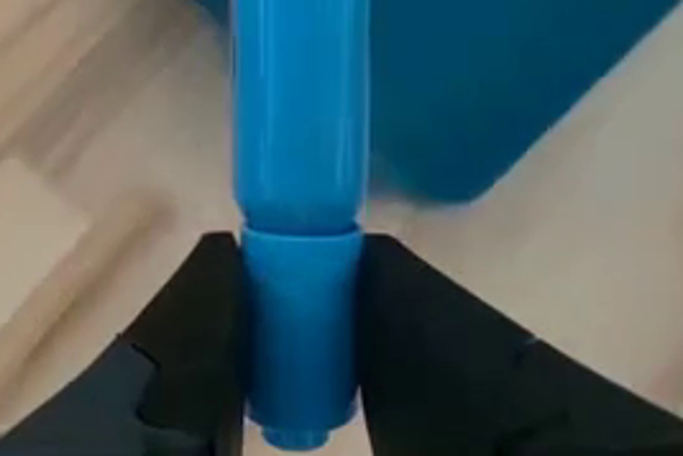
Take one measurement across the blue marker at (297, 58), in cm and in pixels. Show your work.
True span ≈ 1.6 cm
Edges: (234, 58), (369, 58)
Apparent span = 369 - 234 = 135 px
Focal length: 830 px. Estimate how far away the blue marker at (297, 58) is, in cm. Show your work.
Depth = focal length * true span / apparent span = 830 * 1.6 / 135 = 9.8 cm
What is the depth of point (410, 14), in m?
0.353
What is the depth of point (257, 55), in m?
0.097
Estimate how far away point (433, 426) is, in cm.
7.4
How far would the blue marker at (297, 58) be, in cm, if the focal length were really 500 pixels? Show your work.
Depth = focal length * true span / apparent span = 500 * 1.6 / 135 = 5.9 cm
